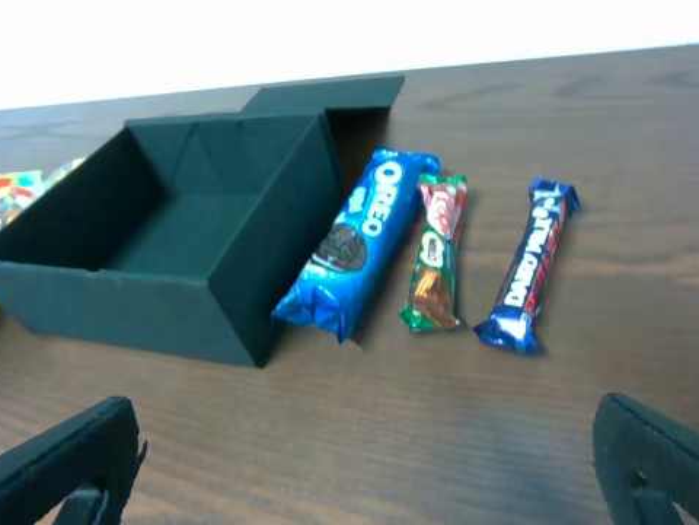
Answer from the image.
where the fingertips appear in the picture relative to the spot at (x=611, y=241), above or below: Below.
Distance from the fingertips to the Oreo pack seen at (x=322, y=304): 0.181 metres.
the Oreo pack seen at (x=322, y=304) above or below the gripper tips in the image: Above.
